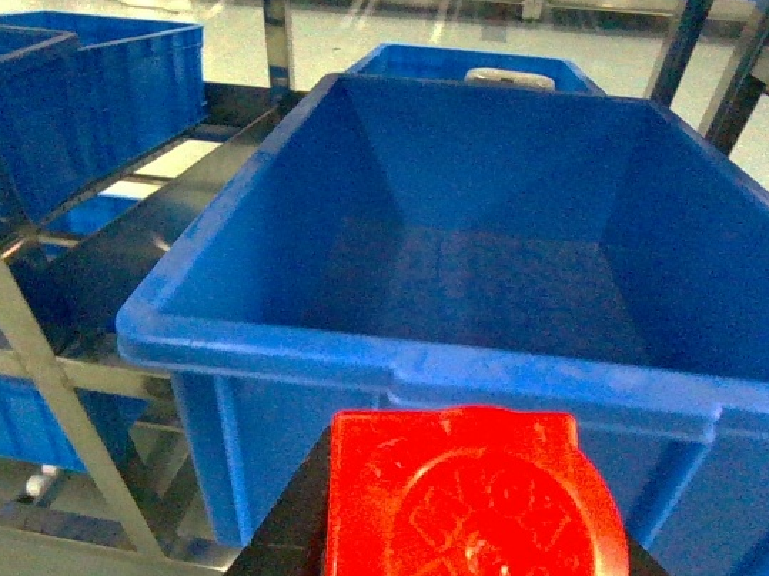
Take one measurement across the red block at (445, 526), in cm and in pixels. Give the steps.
Actual size ~ 3.3 cm
Edges: (328, 526), (622, 526)
Size in the image = 622 - 328 = 294 px
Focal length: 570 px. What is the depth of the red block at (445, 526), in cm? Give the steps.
Distance from the camera = focal length * actual size / size in the image = 570 * 3.3 / 294 = 6.4 cm
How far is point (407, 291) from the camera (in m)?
0.585
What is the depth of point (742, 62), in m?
0.872
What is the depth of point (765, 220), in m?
0.367
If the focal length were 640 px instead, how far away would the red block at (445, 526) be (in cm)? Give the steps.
Distance from the camera = focal length * actual size / size in the image = 640 * 3.3 / 294 = 7.2 cm
